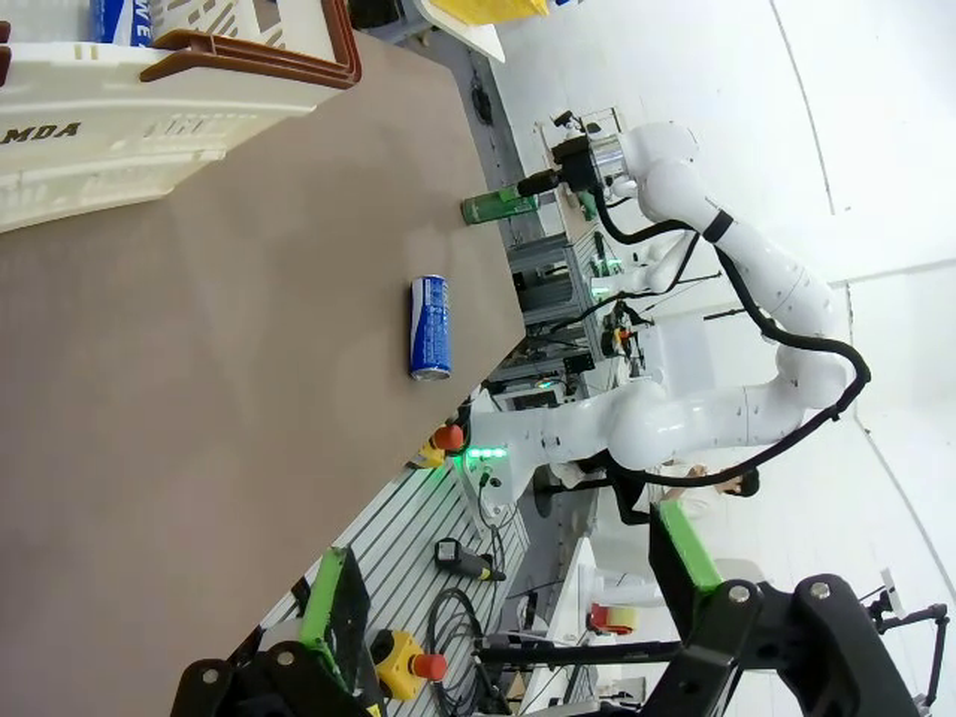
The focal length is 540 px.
<question>Estimate the blue can @ (x=432, y=329)'s real width, not how big it looks in the image. Give it in inches.</question>
<answer>About 2.1 inches</answer>
<question>Figure out the length of the blue can @ (x=432, y=329). Give it in inches.</question>
<answer>About 5.4 inches</answer>
<question>Which is nearer to us in this shot, the Shopping basket or the green can @ (x=498, y=208)?</question>
<answer>The Shopping basket</answer>
<question>Let me know the depth of the blue can @ (x=432, y=329). Give it in inches.</question>
<answer>About 27.1 inches</answer>
